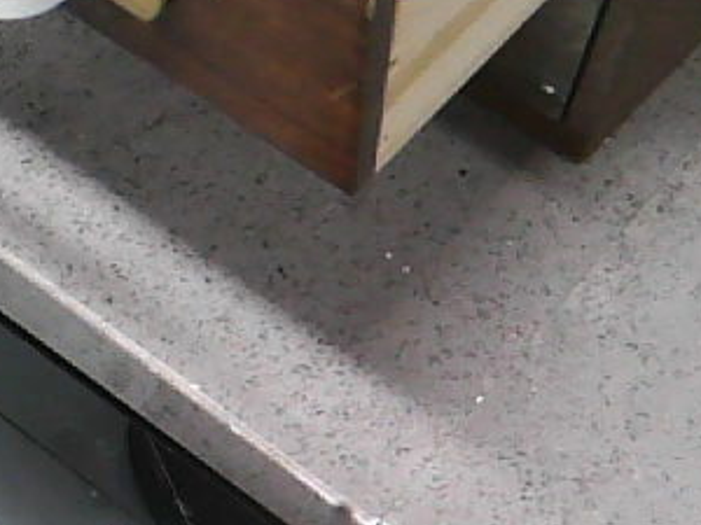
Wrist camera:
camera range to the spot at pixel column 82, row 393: 487 mm.
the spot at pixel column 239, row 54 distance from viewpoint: 280 mm.
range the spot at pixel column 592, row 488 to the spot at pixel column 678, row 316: 80 mm.
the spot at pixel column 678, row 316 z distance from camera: 413 mm.
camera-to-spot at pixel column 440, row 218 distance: 427 mm.
